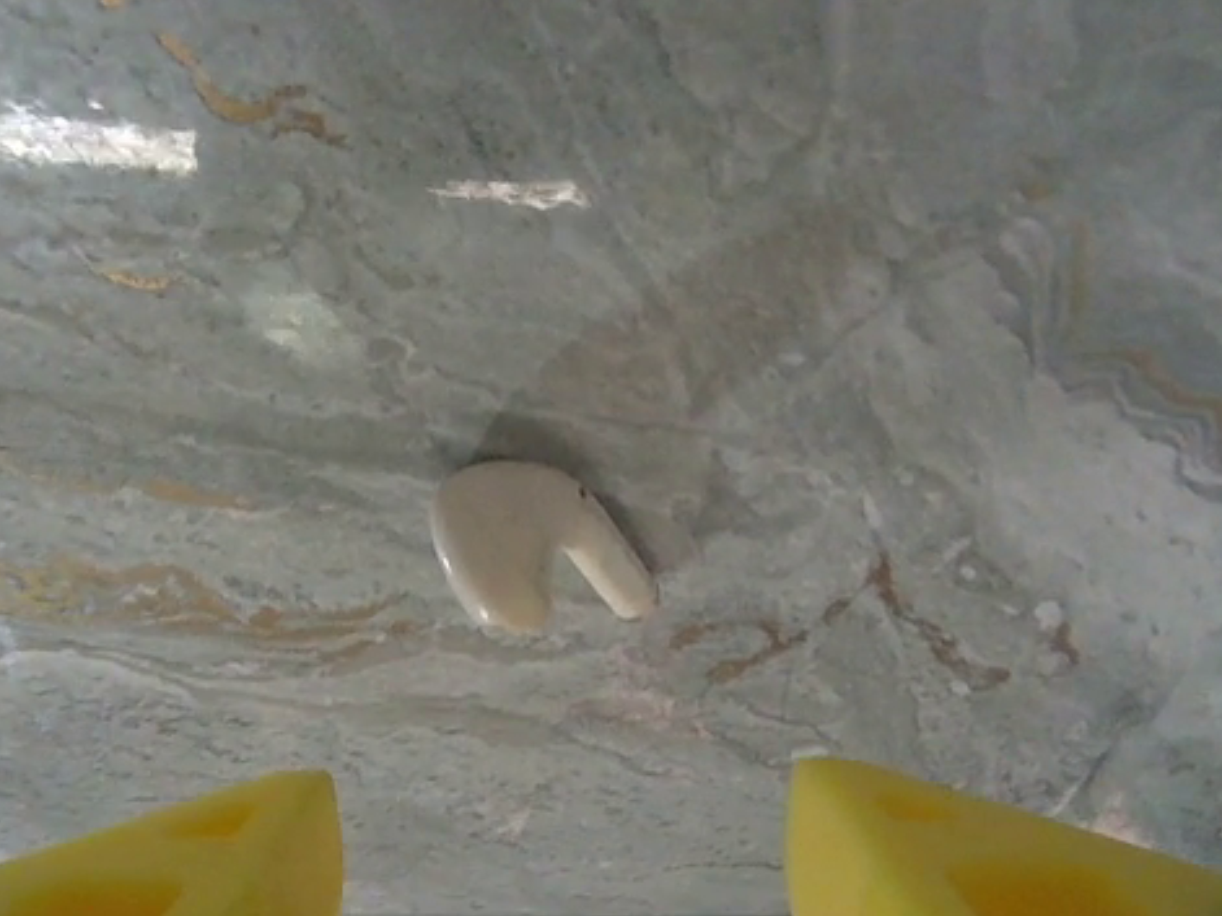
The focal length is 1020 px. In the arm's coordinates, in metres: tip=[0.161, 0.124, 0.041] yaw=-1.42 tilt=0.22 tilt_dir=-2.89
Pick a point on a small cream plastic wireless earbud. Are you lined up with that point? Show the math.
Small cream plastic wireless earbud: pixel (502, 517)
Where the gripper would land: (555, 606)
Gap right in the picture ≈ -0.005 m
Gap up in the picture ≈ 0.011 m
Picture right, in the arm's axes = (cos(yaw), sin(yaw)) = (cos(-1.42), sin(-1.42)) = (0.150, -0.989)
Picture up, in the arm's axes = (-sin(yaw), cos(yaw)) = (0.989, 0.150)
Move = gap right × picture right + gap up × picture up = -0.005 × (0.150, -0.989) + 0.011 × (0.989, 0.150) = (0.010, 0.007) m
Goal = tip + move = (0.161, 0.124) + (0.010, 0.007) = (0.171, 0.131) m
Distance to move = √(0.010² + 0.007²) = 0.012 m
Lined up (within 0.02 m)? 0.012 < 0.02, so yes
